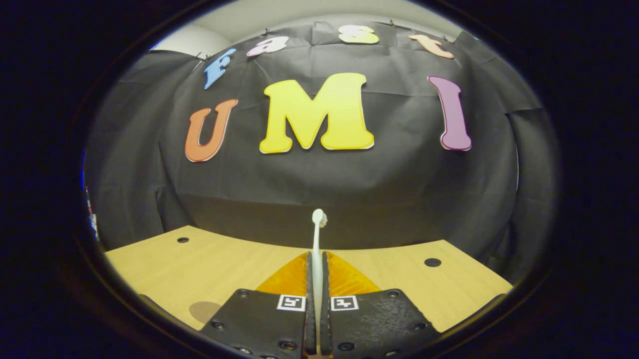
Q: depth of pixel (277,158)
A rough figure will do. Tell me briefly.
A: About 47 centimeters.
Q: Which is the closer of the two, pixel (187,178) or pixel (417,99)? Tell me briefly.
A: Going with pixel (417,99).
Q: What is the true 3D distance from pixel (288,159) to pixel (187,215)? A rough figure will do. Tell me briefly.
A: Straight line: 58 centimeters.
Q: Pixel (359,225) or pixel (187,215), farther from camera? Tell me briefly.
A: It would be pixel (187,215).
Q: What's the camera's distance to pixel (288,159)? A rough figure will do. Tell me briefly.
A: 46 centimeters or so.
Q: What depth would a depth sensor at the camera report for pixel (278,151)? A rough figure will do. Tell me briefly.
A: Maybe 47 centimeters.
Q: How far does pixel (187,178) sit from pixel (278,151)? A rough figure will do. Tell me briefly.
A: Best guess: 46 centimeters.
